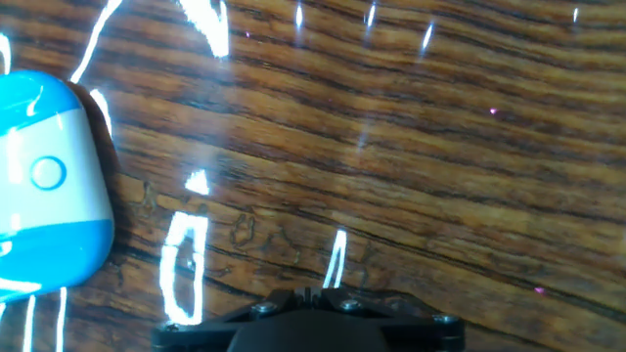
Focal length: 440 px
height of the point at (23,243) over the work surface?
Approx. 3.1 centimetres.
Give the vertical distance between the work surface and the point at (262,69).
Approx. 0.0 centimetres.
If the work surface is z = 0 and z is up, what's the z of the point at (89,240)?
Approx. 2.2 centimetres.
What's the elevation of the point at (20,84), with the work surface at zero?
Approx. 2.5 centimetres.
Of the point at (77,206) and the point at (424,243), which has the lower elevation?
The point at (424,243).
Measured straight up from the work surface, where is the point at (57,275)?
Approx. 2.4 centimetres.
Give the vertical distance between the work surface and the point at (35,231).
Approx. 3.1 centimetres.
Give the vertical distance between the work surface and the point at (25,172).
Approx. 3.2 centimetres.
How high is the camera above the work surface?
Approx. 34.8 centimetres.
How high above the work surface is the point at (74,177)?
Approx. 2.6 centimetres.
